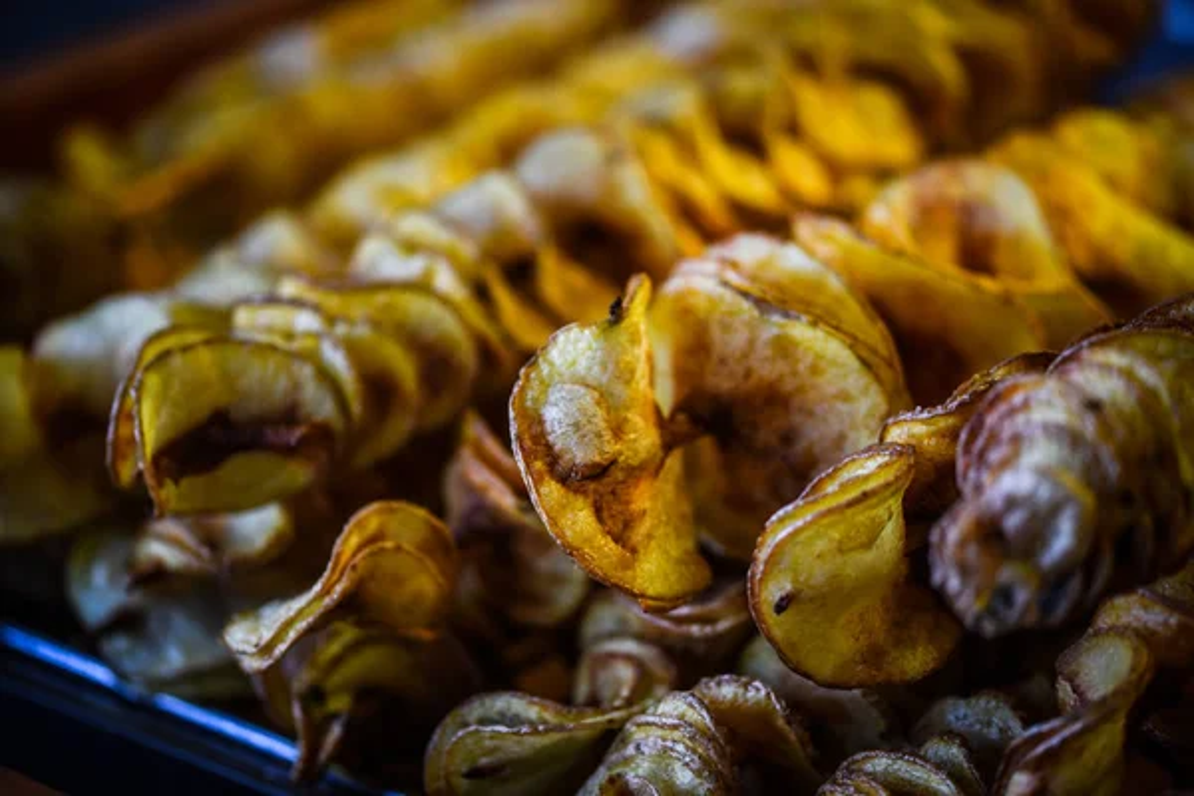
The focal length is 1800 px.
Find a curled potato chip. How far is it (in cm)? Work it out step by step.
Location: (605, 456)
Opposite edges: (574, 325), (653, 603)
Span in the image = √((653 - 574)² + (603 - 325)²) = 289 px
True span ≈ 4.7 cm
Distance from the camera = focal length × true span / span in the image = 1800 × 4.7 / 289 = 29.3 cm
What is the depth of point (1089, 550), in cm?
24.3
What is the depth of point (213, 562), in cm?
34.6
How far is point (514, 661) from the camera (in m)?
0.345
